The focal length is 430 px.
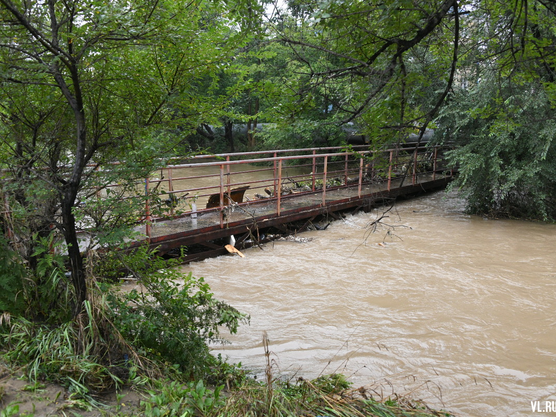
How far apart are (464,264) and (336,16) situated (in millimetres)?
6694

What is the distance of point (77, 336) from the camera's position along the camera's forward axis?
3.03 meters

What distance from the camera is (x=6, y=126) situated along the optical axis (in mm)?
3454

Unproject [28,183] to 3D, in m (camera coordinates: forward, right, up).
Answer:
(3.31, -1.91, 0.19)

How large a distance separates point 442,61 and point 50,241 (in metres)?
3.72

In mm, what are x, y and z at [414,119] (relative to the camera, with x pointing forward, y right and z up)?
(3677, 1182, 769)

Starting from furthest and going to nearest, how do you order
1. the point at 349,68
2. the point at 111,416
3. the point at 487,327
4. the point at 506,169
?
the point at 506,169 > the point at 487,327 > the point at 349,68 > the point at 111,416

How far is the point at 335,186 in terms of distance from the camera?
1234cm

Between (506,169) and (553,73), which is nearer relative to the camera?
(553,73)

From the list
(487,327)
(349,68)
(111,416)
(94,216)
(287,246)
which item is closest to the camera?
(111,416)

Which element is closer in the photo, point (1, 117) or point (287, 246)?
point (1, 117)

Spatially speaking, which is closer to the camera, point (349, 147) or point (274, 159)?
point (349, 147)

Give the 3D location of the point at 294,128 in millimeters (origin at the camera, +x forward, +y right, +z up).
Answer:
(3650, 144, 684)

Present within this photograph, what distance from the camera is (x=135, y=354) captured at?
9.91ft

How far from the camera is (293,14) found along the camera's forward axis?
12.4 ft

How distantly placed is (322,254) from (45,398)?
6.45 metres

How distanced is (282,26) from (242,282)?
4393 mm

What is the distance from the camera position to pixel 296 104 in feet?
11.3

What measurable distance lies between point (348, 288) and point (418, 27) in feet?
15.0

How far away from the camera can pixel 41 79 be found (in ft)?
10.0

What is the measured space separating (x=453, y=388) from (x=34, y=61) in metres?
4.64

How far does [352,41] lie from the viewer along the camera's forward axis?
3460 millimetres

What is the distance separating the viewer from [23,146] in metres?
3.50
